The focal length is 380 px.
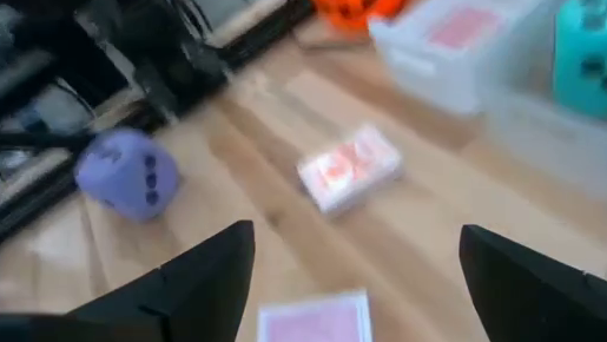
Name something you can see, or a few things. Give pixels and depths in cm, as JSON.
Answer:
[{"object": "purple die", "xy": [127, 171], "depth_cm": 42.7}]

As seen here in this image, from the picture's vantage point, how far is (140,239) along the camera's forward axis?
454 mm

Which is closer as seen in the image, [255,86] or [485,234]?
[485,234]

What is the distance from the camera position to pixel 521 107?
0.279m

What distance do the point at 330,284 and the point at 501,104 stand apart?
0.669ft

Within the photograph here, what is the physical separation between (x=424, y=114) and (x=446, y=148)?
5.4 cm

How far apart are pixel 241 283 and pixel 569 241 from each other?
28.2cm

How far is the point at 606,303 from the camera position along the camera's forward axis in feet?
0.197

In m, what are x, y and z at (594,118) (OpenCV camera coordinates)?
(0.253, -0.046, 0.318)

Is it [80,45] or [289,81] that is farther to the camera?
[80,45]

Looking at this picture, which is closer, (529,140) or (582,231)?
(582,231)

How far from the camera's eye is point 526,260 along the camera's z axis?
0.078 m

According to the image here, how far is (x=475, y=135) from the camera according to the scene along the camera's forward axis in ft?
1.203

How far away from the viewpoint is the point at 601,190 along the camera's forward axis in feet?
0.927

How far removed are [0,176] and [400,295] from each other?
695 millimetres

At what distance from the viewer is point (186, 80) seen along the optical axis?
0.579 m

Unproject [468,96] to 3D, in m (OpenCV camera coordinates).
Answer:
(0.158, -0.071, 0.358)

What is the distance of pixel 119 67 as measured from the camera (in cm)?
92.8
